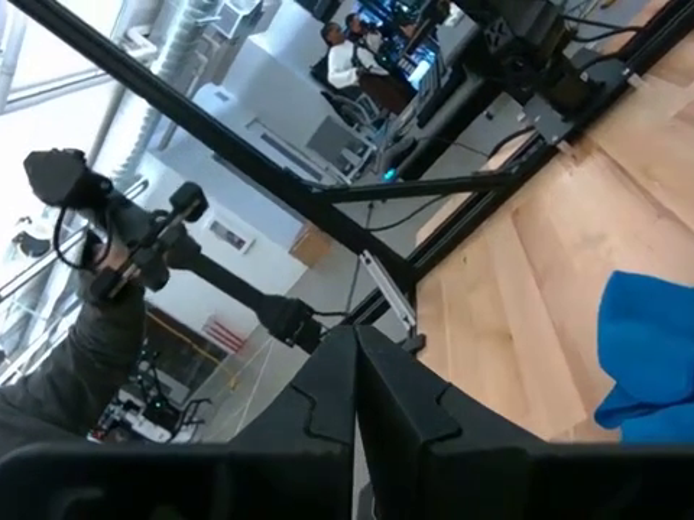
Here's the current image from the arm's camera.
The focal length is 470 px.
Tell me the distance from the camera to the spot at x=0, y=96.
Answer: The depth is 237.6cm.
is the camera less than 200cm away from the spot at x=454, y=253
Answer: yes
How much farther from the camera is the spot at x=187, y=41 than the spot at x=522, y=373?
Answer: Approximately 347.9cm.
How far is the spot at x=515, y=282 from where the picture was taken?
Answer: 57.3cm.
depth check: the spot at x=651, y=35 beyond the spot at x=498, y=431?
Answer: yes
